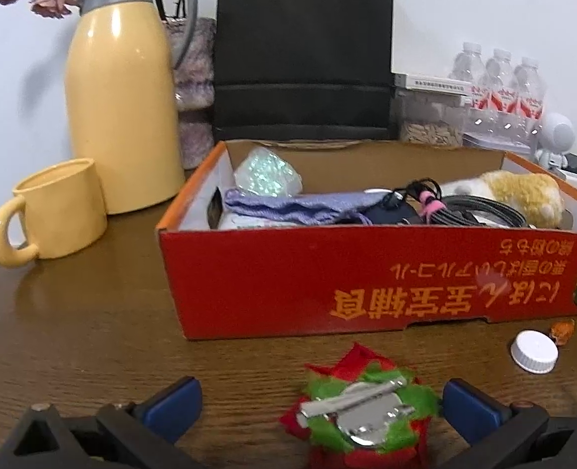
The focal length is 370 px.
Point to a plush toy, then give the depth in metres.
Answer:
(516, 195), 0.286 metres

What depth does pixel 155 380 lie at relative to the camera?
0.592ft

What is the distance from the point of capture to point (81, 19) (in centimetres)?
33.2

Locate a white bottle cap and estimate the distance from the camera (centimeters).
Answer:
(534,351), 17.0 centimeters

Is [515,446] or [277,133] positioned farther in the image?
[277,133]

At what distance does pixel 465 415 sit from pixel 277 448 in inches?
3.28

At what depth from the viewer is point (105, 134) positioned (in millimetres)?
366

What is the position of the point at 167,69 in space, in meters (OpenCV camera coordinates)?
(-0.143, -0.197, 0.390)

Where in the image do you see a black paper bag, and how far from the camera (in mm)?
(302, 52), 487 mm

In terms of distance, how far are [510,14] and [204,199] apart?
0.66 m

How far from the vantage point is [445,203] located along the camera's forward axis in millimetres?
284

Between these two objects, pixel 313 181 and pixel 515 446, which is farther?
pixel 313 181

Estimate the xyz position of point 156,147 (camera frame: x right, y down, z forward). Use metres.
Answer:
(-0.153, -0.104, 0.406)

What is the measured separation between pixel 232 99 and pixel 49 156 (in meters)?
0.44

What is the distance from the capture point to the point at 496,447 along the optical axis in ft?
0.20

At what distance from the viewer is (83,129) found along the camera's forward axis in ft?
1.20

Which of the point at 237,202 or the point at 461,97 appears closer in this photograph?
the point at 237,202

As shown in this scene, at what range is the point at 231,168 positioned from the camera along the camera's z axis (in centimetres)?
38.6

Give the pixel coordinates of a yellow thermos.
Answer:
[122,98]

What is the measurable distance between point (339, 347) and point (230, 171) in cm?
23.6

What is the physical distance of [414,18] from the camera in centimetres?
54.6

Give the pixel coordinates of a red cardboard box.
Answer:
(372,282)
